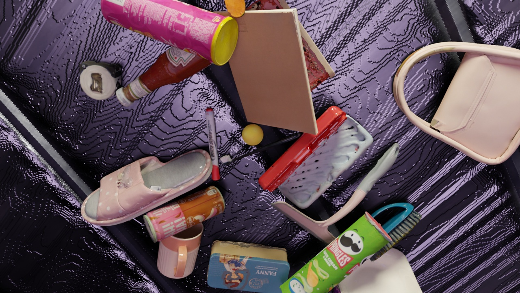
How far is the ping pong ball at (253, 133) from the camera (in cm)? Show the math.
Opposite edges: (241, 134), (263, 134)
Physical span across the view ~ 4.1 cm
Span in the image = 263 - 241 = 22 px
Focal length ~ 370 px
Depth = focal length * physical span / span in the image = 370 * 4.1 / 22 = 69.0 cm
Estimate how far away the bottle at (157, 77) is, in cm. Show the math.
Opposite edges: (117, 98), (201, 57)
Physical span across the view ~ 16.2 cm
Span in the image = sqrt((201 - 117)**2 + (98 - 57)**2) = 93 px
Depth = focal length * physical span / span in the image = 370 * 16.2 / 93 = 64.5 cm
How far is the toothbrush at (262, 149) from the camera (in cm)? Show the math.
Opposite edges: (219, 161), (300, 136)
Physical span across the view ~ 15.5 cm
Span in the image = sqrt((300 - 219)**2 + (161 - 136)**2) = 85 px
Depth = focal length * physical span / span in the image = 370 * 15.5 / 85 = 67.5 cm
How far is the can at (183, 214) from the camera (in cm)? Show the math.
Opposite edges: (147, 229), (222, 196)
Physical span across the view ~ 15.9 cm
Span in the image = sqrt((222 - 147)**2 + (229 - 196)**2) = 82 px
Depth = focal length * physical span / span in the image = 370 * 15.9 / 82 = 71.7 cm
